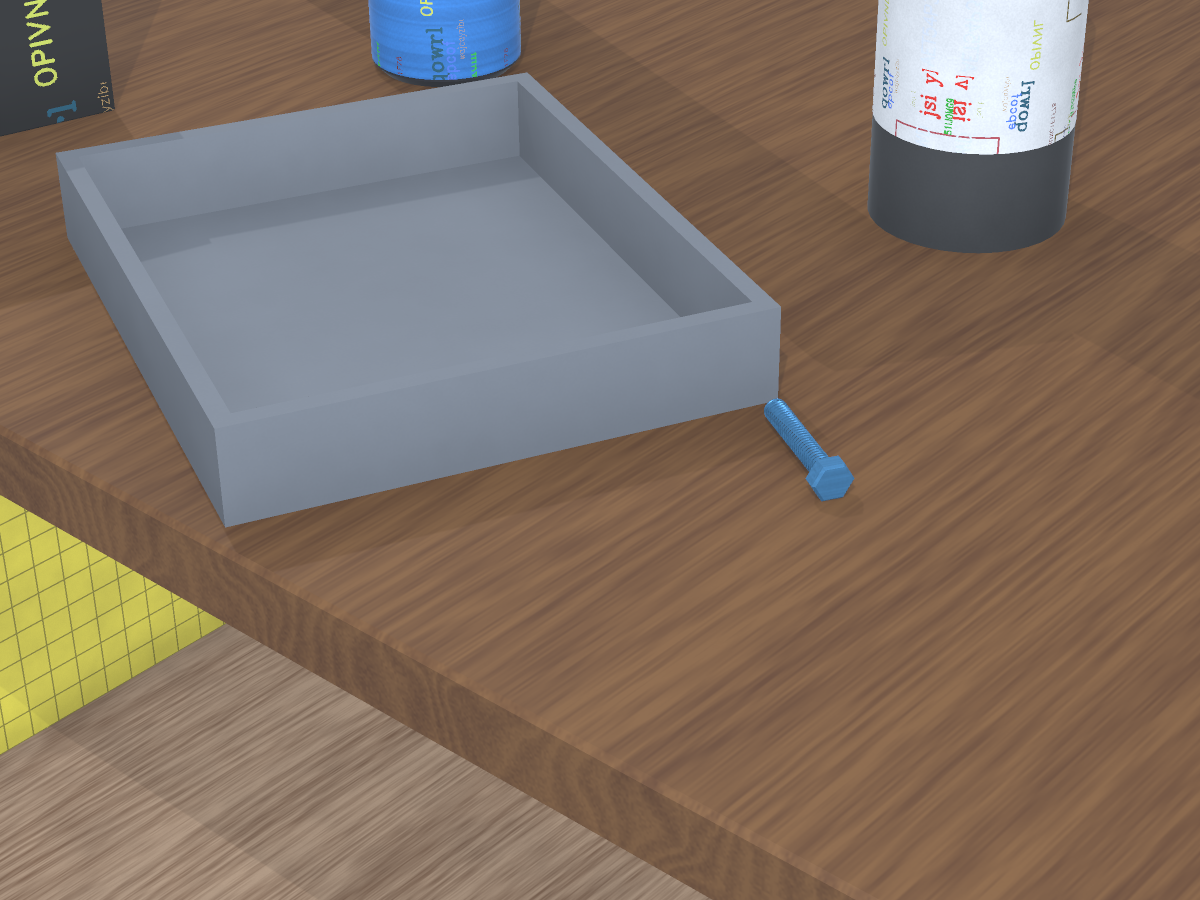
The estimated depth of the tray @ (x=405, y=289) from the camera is 842 mm.
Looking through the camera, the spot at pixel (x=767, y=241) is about 879 mm away.
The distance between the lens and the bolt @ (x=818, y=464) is 719 mm.
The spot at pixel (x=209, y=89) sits 1012 mm from the camera.
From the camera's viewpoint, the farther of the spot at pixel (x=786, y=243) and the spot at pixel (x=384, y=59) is the spot at pixel (x=384, y=59).
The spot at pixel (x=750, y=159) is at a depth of 944 mm.
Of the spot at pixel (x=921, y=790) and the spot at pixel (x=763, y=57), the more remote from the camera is the spot at pixel (x=763, y=57).
